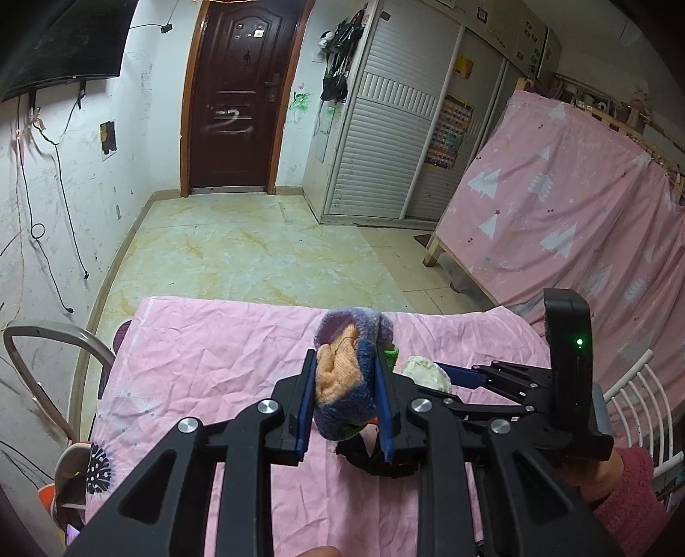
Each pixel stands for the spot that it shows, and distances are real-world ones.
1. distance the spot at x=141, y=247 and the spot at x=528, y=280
7.9 feet
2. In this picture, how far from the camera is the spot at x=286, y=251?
5.5 feet
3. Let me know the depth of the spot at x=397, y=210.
7.3 feet
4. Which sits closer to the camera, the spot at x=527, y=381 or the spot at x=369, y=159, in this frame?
the spot at x=527, y=381
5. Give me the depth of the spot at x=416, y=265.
6.3 feet
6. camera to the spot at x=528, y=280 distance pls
3.9 feet
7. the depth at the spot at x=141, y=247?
4.5 feet
